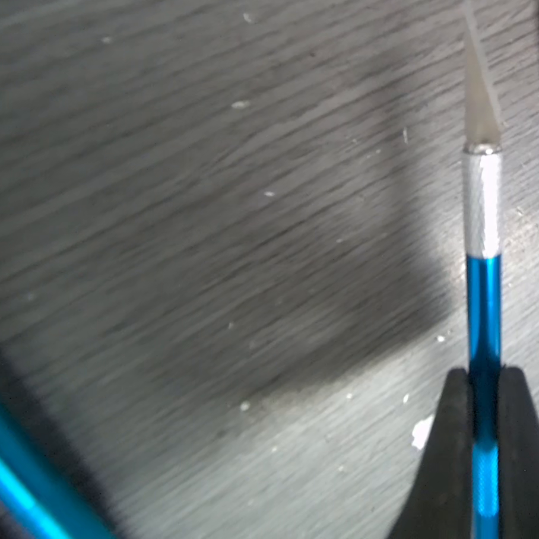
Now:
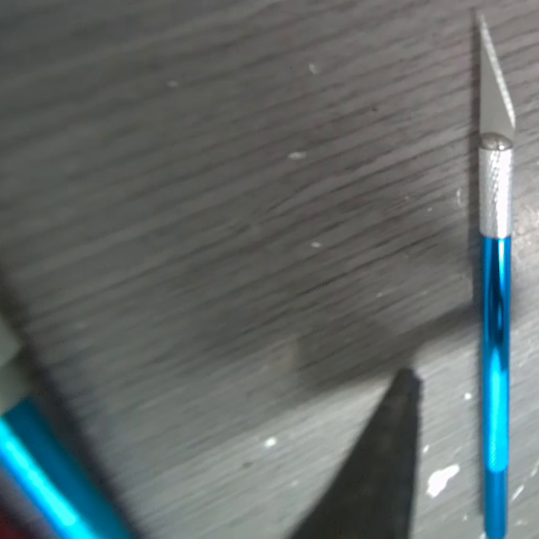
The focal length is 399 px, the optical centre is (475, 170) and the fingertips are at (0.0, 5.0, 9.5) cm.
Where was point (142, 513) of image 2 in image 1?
[114, 499]
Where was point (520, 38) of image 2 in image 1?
out of view
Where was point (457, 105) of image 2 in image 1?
[393, 46]
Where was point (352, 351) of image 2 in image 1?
[318, 301]
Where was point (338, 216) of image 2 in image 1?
[288, 163]
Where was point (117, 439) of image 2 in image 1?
[79, 418]
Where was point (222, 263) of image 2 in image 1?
[174, 220]
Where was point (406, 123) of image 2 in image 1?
[345, 67]
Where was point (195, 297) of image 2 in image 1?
[150, 257]
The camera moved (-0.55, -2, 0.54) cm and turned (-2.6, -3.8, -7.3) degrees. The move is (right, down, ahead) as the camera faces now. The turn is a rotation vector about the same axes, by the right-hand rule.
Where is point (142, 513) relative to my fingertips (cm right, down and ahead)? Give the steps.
Same point in image 1: (114, 499)
Lens distortion: small
Without the rotation = (114, 499) rotated by (2.6, 3.8, 7.3) degrees = (136, 411)
Disparity in y = 411 - 513 = -102 px
Pixels from centre = 411 - 170 = 241 px
Depth = (focal length × move down - pixels from centre × move ahead) / disparity = (399 × (-2) - 241 × 0.54) / (-102) = (-798 - 130.14) / (-102) = -928.14 / (-102) = 9.1 cm
Right of the camera ≈ -7.7 cm
Down from the camera ≈ 7.4 cm
From the fingertips = (right, down, depth) - fingertips = (-7.7, 7.4, 9.1) - (0.0, 5.0, 9.5) = (-7.7, 2.4, -0.4) cm
Between the fingers? no
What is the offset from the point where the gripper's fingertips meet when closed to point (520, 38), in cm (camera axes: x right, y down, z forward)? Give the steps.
Same point in image 1: out of view, so can't triangulate
Depth by eye ≈ 8.9 cm
Right of the camera ≈ 1.0 cm
Down from the camera ≈ -2.7 cm
From the fingertips = (right, down, depth) - fingertips = (1.0, -2.7, 8.9) - (0.0, 5.0, 9.5) = (1.0, -7.7, -0.6) cm
Between the fingers? no
